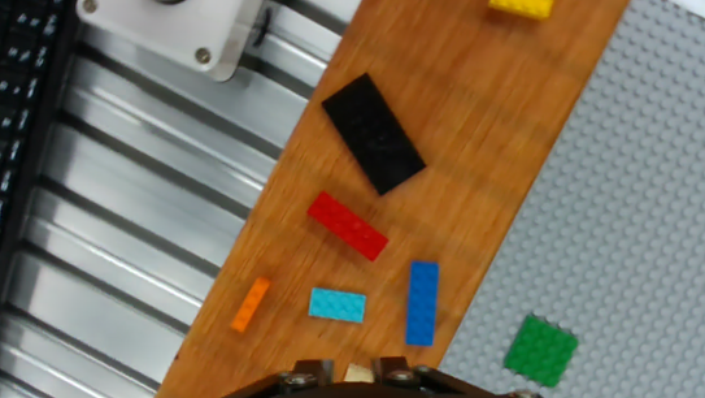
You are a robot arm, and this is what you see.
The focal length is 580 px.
* **camera depth of the baseplate at column 686, row 210:** 13.0 in
* **the surface at column 378, row 156 camera distance:** 13.2 in
* **distance from camera to the surface at column 314, row 318:** 13.6 in
* **the surface at column 51, row 83 depth value:** 12.9 in
* **depth reading for the surface at column 447, row 46:** 13.1 in
